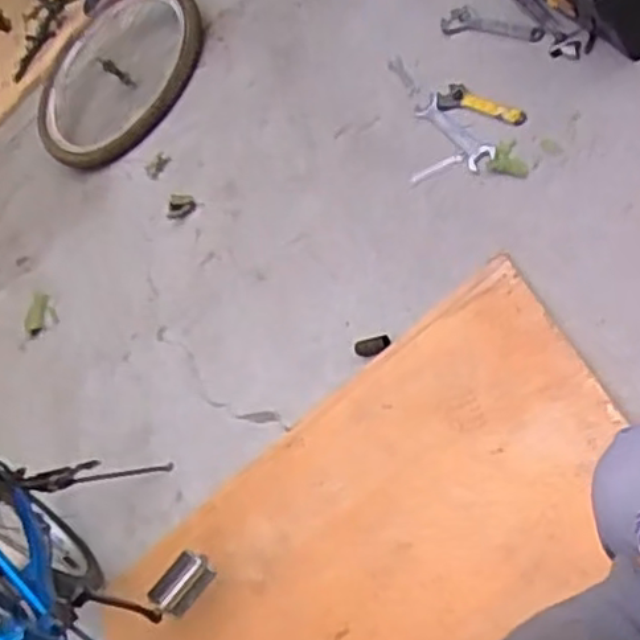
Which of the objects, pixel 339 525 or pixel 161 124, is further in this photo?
pixel 161 124

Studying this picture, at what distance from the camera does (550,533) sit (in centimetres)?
102.6

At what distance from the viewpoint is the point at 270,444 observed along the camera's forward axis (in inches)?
58.72

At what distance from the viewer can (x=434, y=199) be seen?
1.528 metres

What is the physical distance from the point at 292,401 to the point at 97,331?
0.738 metres

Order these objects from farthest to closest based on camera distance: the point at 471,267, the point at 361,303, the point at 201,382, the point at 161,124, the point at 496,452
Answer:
1. the point at 161,124
2. the point at 201,382
3. the point at 361,303
4. the point at 471,267
5. the point at 496,452

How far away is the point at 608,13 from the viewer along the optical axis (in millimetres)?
1277

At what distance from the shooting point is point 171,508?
1587 millimetres

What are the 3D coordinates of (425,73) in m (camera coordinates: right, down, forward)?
(0.230, -0.526, 1.723)

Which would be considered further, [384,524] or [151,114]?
[151,114]

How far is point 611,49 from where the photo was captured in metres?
1.355

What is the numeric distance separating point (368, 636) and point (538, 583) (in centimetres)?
27.1

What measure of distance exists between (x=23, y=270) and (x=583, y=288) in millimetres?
1754

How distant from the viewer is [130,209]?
2214 millimetres

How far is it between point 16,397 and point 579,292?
149.7 cm

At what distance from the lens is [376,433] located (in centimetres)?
131.6

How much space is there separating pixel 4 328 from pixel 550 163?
1.608 m

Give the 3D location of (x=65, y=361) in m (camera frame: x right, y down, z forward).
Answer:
(-0.590, 0.102, 2.096)

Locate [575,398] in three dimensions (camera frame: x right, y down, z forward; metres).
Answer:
(0.361, 0.111, 1.093)

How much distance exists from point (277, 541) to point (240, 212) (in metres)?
0.849

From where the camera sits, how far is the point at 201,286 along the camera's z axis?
1848 millimetres

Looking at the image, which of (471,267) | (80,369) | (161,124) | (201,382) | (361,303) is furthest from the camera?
(161,124)

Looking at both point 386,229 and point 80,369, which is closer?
point 386,229
